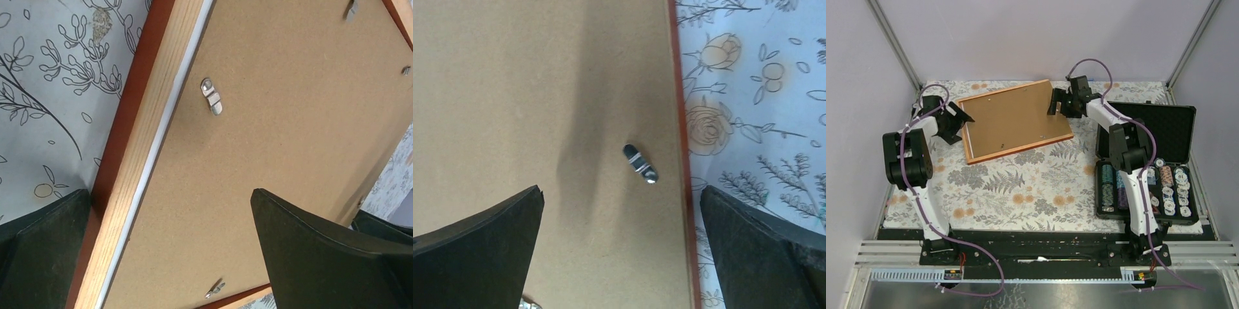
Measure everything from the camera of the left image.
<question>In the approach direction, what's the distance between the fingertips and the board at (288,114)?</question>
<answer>Along the gripper's pointing direction, the board at (288,114) lies ahead of the fingertips by 8.3 centimeters.</answer>
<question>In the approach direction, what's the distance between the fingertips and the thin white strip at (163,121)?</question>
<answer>Along the gripper's pointing direction, the thin white strip at (163,121) lies ahead of the fingertips by 2.7 centimeters.</answer>
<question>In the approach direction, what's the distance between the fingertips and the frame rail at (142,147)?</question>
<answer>Along the gripper's pointing direction, the frame rail at (142,147) lies ahead of the fingertips by 1.5 centimeters.</answer>
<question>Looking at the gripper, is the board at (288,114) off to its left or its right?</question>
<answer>Measured against the claw, the board at (288,114) lies right.</answer>
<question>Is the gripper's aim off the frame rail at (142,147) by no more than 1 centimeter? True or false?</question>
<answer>false</answer>
